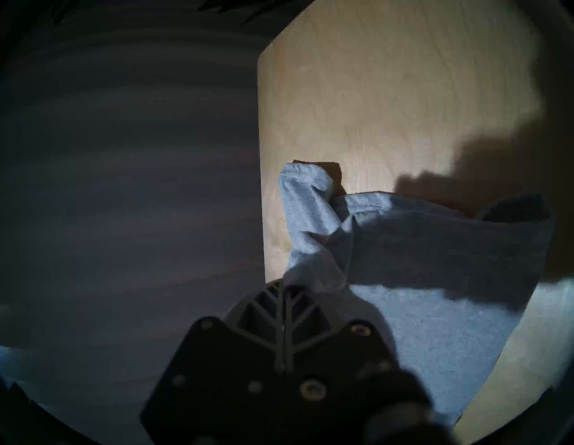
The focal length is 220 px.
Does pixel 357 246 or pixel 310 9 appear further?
pixel 310 9

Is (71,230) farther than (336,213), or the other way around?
(71,230)

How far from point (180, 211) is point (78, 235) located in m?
0.380

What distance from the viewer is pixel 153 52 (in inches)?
25.24

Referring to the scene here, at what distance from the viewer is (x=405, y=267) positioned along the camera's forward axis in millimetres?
126

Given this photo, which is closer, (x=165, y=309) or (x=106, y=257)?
(x=106, y=257)

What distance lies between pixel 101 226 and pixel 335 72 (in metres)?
0.876

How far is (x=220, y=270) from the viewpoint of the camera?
0.937m

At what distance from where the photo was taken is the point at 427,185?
142 mm

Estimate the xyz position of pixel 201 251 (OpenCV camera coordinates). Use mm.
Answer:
(-338, 126, 884)

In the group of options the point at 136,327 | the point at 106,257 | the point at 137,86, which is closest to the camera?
the point at 137,86

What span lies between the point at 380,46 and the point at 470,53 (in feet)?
0.250

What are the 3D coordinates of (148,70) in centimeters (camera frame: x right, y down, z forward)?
(-46.7, -52.2, 65.2)

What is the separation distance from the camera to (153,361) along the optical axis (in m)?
0.890

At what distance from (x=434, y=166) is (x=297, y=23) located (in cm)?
25.0

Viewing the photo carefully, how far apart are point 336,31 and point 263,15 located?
0.877 metres

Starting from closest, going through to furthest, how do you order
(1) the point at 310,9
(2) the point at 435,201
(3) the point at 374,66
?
(2) the point at 435,201 < (3) the point at 374,66 < (1) the point at 310,9

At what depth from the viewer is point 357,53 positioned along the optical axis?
0.173 m

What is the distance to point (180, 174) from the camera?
77.9 centimetres

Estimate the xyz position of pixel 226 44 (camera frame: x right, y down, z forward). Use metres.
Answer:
(-0.217, -0.667, 0.737)

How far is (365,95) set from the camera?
0.576 ft

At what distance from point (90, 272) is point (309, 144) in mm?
927

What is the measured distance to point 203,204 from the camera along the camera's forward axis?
0.843 m
